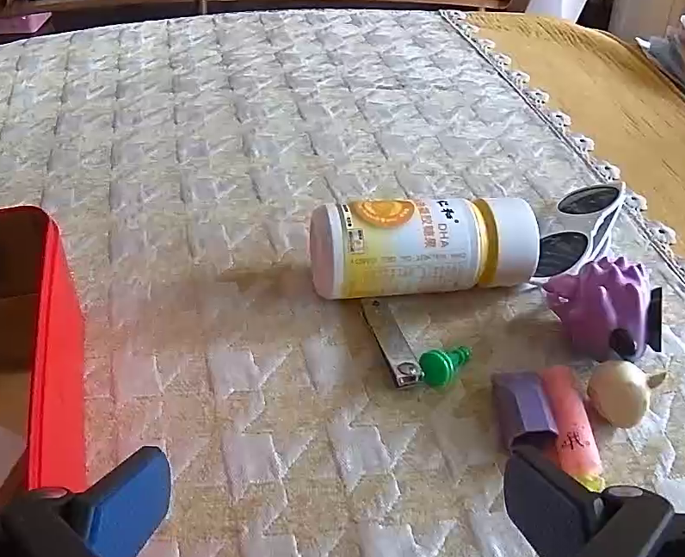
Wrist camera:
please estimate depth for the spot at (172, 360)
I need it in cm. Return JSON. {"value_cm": 27.8}
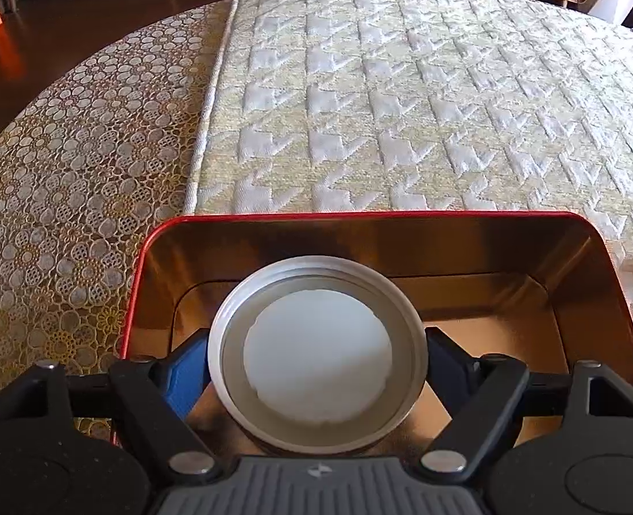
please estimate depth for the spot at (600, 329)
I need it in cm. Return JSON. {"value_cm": 14.9}
